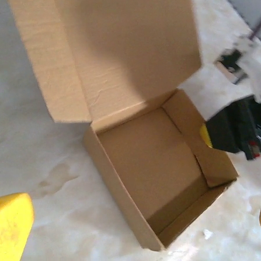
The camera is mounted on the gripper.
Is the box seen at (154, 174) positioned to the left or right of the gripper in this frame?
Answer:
Right
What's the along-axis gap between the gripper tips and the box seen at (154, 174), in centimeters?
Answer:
18.5 cm
